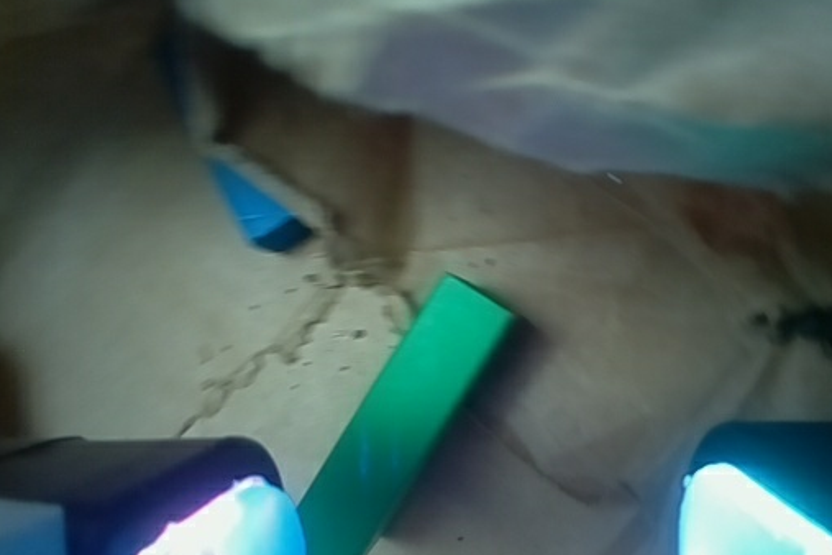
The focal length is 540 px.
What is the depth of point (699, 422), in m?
0.115
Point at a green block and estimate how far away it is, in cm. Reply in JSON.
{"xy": [407, 429], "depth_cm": 9.6}
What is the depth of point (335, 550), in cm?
9.4
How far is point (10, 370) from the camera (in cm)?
13.9
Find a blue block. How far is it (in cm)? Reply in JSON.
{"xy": [253, 207], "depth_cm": 12.5}
